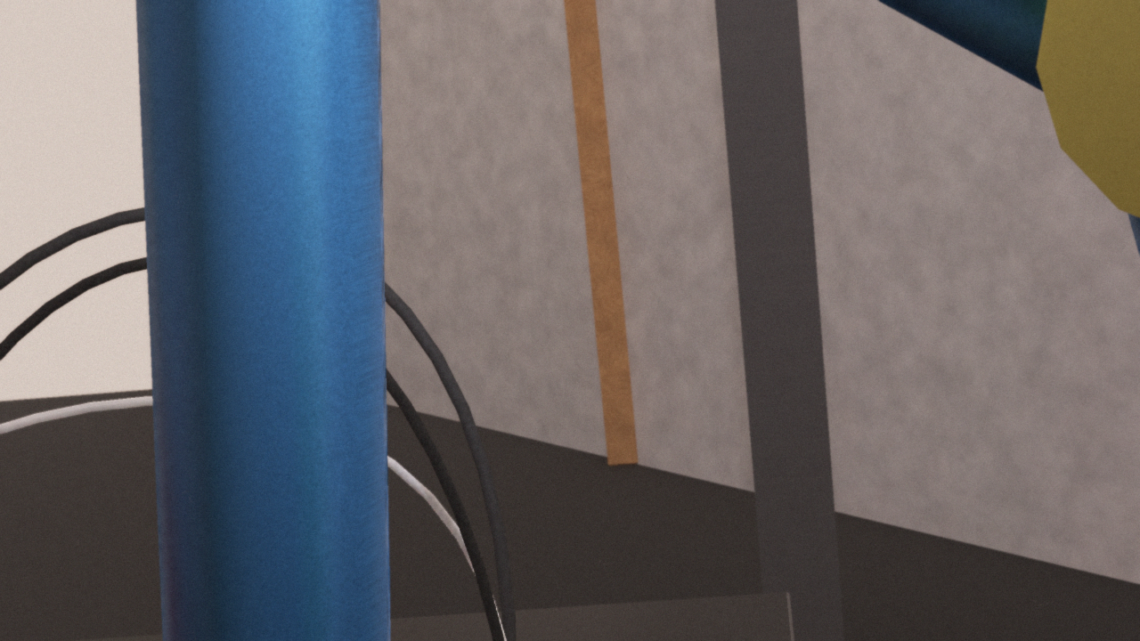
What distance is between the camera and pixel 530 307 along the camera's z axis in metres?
4.49

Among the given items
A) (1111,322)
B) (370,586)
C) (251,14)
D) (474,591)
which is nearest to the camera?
(251,14)

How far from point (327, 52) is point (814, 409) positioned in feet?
7.35

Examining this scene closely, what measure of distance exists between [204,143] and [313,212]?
0.04 meters

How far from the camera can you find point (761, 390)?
112.76 inches

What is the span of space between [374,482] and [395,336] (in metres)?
4.25

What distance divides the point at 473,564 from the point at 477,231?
3.57 metres

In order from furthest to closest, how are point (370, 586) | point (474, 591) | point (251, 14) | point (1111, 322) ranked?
point (474, 591)
point (1111, 322)
point (370, 586)
point (251, 14)

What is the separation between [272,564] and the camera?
703 mm

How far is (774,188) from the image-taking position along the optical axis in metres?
2.81

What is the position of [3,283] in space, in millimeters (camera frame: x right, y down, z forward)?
(-300, -20, 1090)

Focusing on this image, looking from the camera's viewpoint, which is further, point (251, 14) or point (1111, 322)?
point (1111, 322)

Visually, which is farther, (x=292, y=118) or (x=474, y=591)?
(x=474, y=591)

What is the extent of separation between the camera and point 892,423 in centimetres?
367.5

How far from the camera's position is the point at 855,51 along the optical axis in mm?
3570

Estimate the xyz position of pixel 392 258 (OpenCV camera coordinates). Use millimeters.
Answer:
(-423, -147, 4906)

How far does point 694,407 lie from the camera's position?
4.11 meters

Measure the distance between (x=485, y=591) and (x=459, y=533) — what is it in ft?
0.11

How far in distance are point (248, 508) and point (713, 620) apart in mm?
667

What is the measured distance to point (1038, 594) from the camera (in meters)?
3.30

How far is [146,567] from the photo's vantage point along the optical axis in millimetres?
3911

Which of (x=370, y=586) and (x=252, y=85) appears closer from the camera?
(x=252, y=85)

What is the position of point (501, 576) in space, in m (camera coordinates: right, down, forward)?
(-0.036, 0.137, 1.104)
